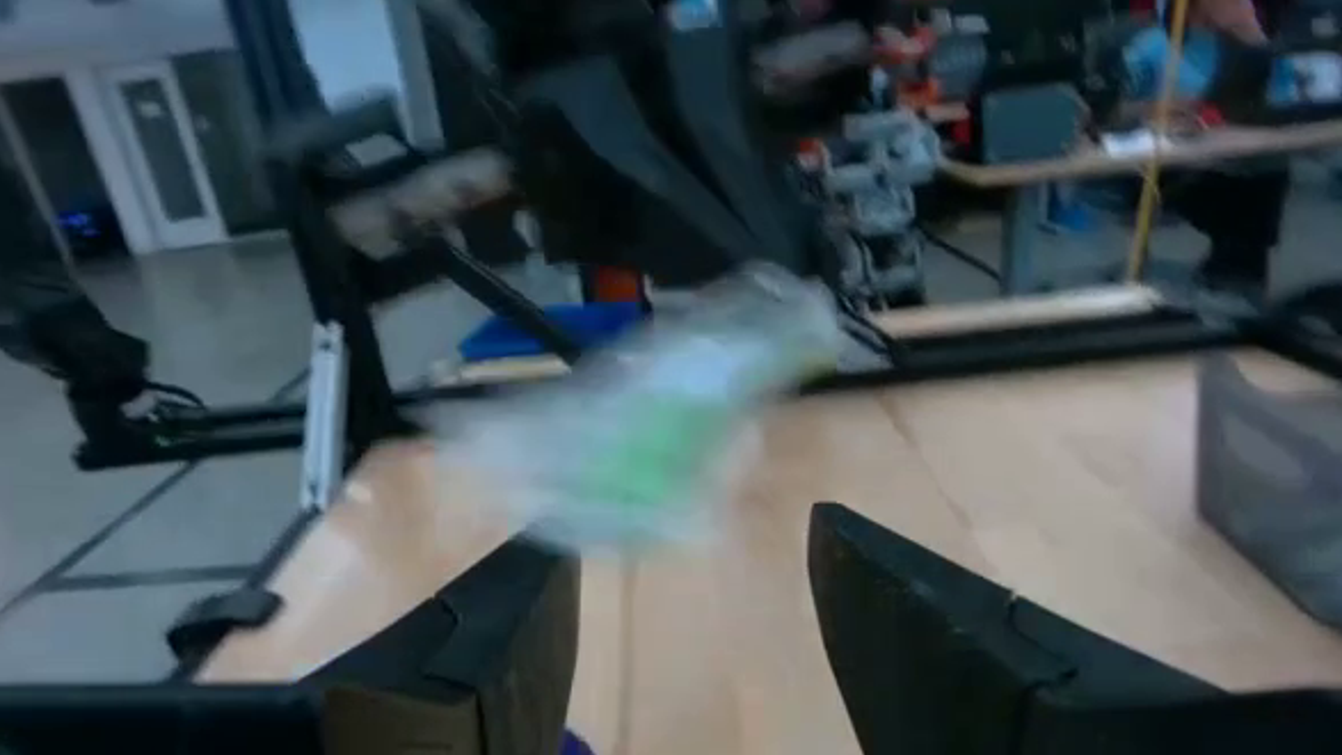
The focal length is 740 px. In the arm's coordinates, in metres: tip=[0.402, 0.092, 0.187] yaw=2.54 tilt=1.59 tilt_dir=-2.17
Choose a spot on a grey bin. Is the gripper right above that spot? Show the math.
Grey bin: at (1269, 435)
Where the gripper would land: below the image
Gap right in the image ~ 0.270 m
Gap up in the image ~ 0.214 m
Image right, in the arm's axes = (cos(yaw), sin(yaw)) = (cos(2.54), sin(2.54)) = (-0.824, 0.566)
Image up, in the arm's axes = (-sin(yaw), cos(yaw)) = (-0.566, -0.824)
Move = gap right * image right + gap up * image up = 0.270 * (-0.824, 0.566) + 0.214 * (-0.566, -0.824) = (-0.344, -0.024) m
Goal = tip + move = (0.402, 0.092) + (-0.344, -0.024) = (0.058, 0.068) m
Length of the move = sqrt((-0.344)**2 + (-0.024)**2) = 0.345 m
Lined up (within 0.02 m)? 0.345 >= 0.02, so no
